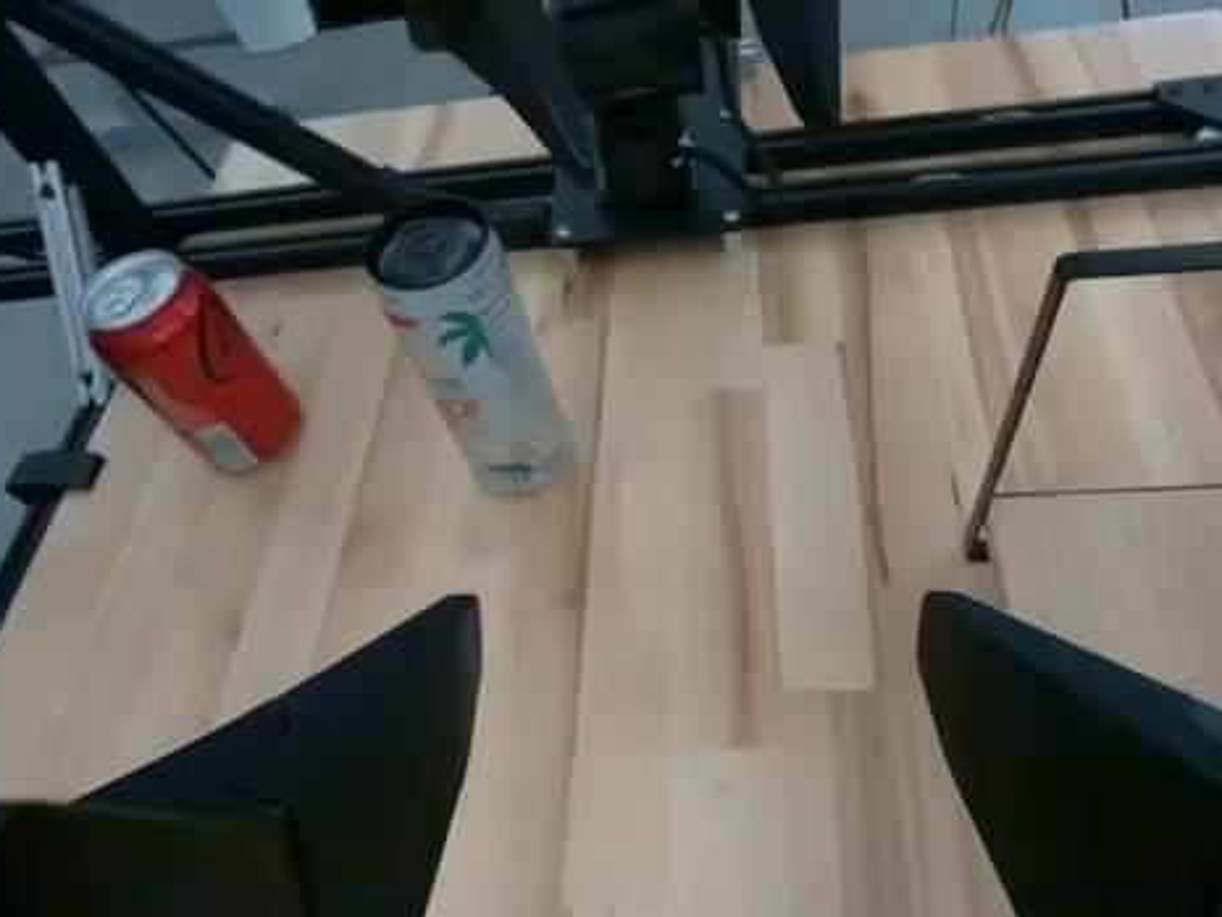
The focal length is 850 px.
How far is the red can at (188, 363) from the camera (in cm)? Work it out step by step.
Physical span ~ 6.3 cm
Opposite edges: (149, 403), (235, 317)
Span in pixels = sqrt((235 - 149)**2 + (403 - 317)**2) = 122 px
Depth = focal length * physical span / span in pixels = 850 * 6.3 / 122 = 43.9 cm
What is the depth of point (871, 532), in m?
0.421
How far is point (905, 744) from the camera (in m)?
0.362
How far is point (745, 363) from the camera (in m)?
0.494
